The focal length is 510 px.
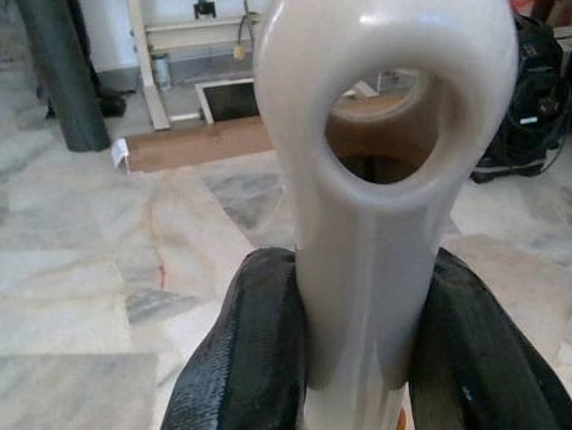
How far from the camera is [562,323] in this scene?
106.7 cm

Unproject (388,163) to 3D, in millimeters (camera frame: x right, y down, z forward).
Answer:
(15, -7, 72)

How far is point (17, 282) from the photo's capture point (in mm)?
1178

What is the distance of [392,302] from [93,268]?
1.236m

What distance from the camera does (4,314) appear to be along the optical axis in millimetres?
1101

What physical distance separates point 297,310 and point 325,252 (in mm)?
12

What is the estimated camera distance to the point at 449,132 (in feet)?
0.209

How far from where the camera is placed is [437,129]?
66 millimetres

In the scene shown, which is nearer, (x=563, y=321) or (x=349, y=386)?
(x=349, y=386)

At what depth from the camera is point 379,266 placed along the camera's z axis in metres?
0.067

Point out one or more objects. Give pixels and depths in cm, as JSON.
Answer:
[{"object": "broom handle", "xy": [365, 255], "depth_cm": 6.5}]

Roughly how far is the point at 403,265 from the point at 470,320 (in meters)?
0.013

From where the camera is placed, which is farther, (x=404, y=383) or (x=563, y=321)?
(x=563, y=321)

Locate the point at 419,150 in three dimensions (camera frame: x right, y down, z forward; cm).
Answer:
(1.9, -0.9, 7.0)

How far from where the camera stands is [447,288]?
7.6cm

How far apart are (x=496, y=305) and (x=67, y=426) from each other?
99.2cm

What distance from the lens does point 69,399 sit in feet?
3.074
